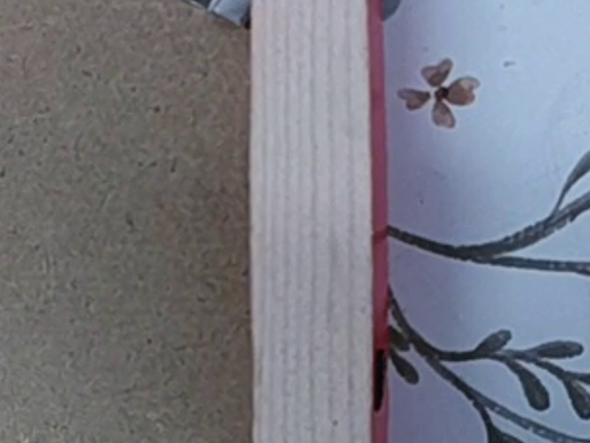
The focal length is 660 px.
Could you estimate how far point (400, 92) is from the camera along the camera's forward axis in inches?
4.01

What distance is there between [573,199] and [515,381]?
0.029 meters

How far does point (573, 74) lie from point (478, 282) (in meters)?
0.036

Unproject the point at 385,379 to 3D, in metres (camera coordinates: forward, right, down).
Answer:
(0.098, 0.014, 0.024)

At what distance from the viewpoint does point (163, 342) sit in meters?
0.109

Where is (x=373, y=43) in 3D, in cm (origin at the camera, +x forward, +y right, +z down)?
(9.6, 1.2, -2.7)

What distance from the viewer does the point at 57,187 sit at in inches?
4.58

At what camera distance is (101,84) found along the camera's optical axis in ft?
0.382

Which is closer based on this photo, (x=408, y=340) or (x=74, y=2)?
(x=408, y=340)

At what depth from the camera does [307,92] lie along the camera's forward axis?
9.2cm

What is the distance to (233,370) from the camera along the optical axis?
106 millimetres

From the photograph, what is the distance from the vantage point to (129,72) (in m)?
0.115

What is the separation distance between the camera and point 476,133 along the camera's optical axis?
0.099m

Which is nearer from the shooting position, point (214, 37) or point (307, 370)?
point (307, 370)

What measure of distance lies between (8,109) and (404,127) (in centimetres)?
7.5

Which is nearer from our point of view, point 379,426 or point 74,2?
point 379,426

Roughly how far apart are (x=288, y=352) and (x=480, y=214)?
36 millimetres

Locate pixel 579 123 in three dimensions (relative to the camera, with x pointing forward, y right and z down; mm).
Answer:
(95, 43, -16)

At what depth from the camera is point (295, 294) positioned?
0.089 meters

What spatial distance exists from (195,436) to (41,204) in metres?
0.050
